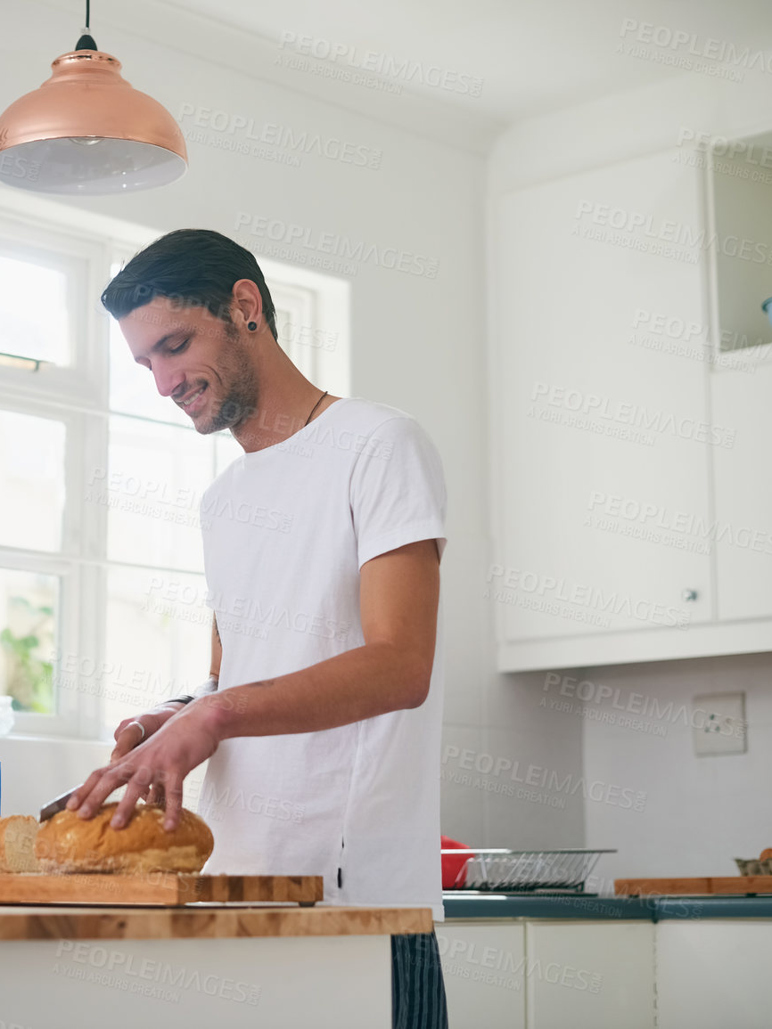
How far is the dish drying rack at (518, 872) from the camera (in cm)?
332.8
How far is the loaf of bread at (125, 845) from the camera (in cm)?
135.0
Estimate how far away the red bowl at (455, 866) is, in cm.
324.8
